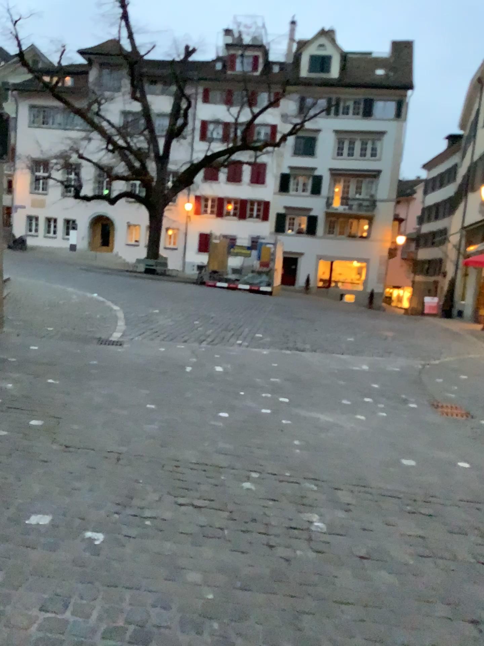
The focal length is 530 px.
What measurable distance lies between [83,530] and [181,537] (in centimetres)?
47

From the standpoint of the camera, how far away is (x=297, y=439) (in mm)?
4371

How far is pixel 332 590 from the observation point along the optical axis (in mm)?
2299

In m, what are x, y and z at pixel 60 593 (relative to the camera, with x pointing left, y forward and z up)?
(0.70, 2.05, -1.07)

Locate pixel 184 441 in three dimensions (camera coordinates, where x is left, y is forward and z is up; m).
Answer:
(0.43, 3.96, -0.94)

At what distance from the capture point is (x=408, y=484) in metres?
3.67

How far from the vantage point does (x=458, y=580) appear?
98.7 inches

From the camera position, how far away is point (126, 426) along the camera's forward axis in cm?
412

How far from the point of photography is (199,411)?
4.76 metres

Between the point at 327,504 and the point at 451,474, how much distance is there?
1.33 meters

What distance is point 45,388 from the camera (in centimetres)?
482

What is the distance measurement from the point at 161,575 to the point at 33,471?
49.5 inches

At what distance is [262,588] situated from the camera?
7.40 feet

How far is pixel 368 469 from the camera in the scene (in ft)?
12.7

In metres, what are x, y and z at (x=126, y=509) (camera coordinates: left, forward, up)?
(0.61, 2.79, -1.02)

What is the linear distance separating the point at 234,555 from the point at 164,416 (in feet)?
6.99
